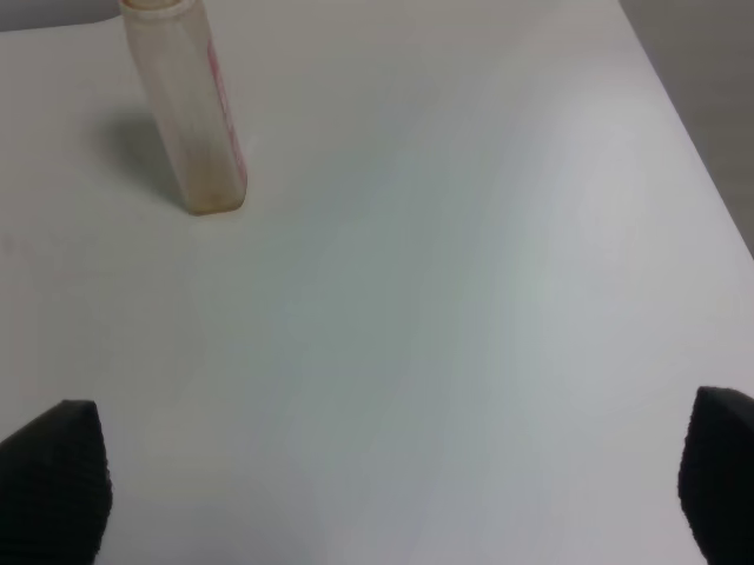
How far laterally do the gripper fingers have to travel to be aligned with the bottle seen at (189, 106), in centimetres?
My estimate is 10.5 centimetres left.
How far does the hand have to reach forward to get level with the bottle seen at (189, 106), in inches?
11.9 inches in the pointing direction.
